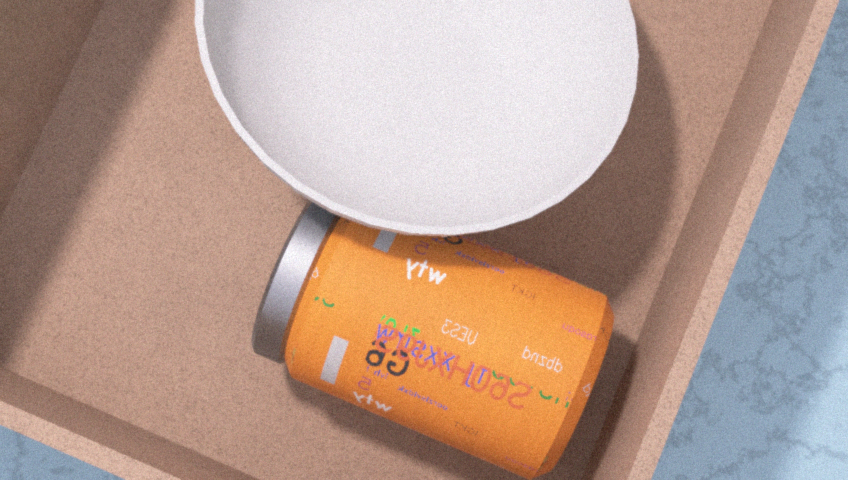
[request] Could you estimate how far the jar near (x=436, y=336) is from the camera? In meters, please.
[reply] 0.487
[request] How far back from the lens is the spot at (x=632, y=429)? In meters, please.
[reply] 0.479
[request] i need the depth for the spot at (x=146, y=136)
In meters, please.
[reply] 0.582
[request] Give me the depth of the spot at (x=92, y=325). In meters, please.
[reply] 0.570
[request] Compute the depth of the spot at (x=695, y=321) in camera coordinates. In meters, please.
[reply] 0.453
[request] What's the distance to the spot at (x=412, y=155) from the camera position? In meters, please.
[reply] 0.538
[request] Along the viewing direction, how far away is the spot at (x=520, y=402)? In meters, please.
[reply] 0.486
